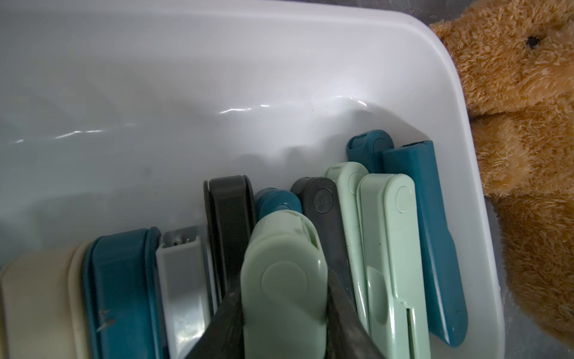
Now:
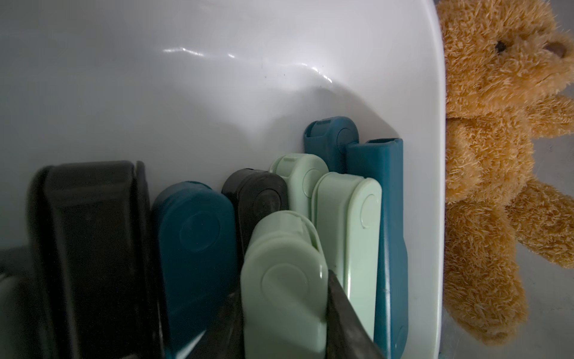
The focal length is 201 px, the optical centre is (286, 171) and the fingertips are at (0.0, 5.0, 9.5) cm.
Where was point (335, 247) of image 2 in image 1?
[378, 229]
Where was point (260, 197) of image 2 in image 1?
[317, 195]
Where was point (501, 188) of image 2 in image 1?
[572, 177]
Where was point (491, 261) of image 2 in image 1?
[573, 258]
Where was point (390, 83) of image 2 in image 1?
[414, 98]
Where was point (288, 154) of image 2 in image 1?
[335, 164]
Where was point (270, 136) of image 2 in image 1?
[321, 152]
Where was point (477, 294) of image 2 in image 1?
[561, 294]
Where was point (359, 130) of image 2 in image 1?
[393, 138]
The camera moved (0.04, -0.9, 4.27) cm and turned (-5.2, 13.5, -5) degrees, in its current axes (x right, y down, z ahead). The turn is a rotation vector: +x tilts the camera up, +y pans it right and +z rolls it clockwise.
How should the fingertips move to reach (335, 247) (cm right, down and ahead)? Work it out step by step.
Match in image 1: (378, 229)
Lens distortion: small
Corrected for the turn = (378, 229) rotated by (5.2, -13.5, 5) degrees = (320, 211)
Disparity in y = 211 - 247 = -36 px
Pixels from centre = 211 - 171 = 40 px
Depth = (focal length · move down - pixels from centre · move ahead) / disparity = (201 · (-0.9) - 40 · 4.27) / (-36) = (-180.9 - 170.8) / (-36) = -351.7 / (-36) = 9.8 cm
Right of the camera ≈ 2.4 cm
Down from the camera ≈ 3.5 cm
Offset = (right, down, depth) - fingertips = (2.4, 3.5, 9.8) - (0.0, 5.0, 9.5) = (2.4, -1.5, 0.3) cm
Between the fingers? maybe
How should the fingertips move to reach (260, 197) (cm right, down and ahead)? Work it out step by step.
Match in image 1: (317, 195)
Lens distortion: small
Corrected for the turn = (317, 195) rotated by (5.2, -13.5, 5) degrees = (268, 177)
Disparity in y = 177 - 197 = -20 px
Pixels from centre = 177 - 171 = 6 px
Depth = (focal length · move down - pixels from centre · move ahead) / disparity = (201 · (-0.9) - 6 · 4.27) / (-20) = (-180.9 - 25.62) / (-20) = -206.52 / (-20) = 10.3 cm
Right of the camera = (x - centre x) · depth / focal length = (260 - 286) · 10.3 / 201 = -1.3 cm
Down from the camera = (y - centre y) · depth / focal length = (197 - 171) · 10.3 / 201 = 1.3 cm
Offset = (right, down, depth) - fingertips = (-1.3, 1.3, 10.3) - (0.0, 5.0, 9.5) = (-1.3, -3.7, 0.8) cm
Between the fingers? no
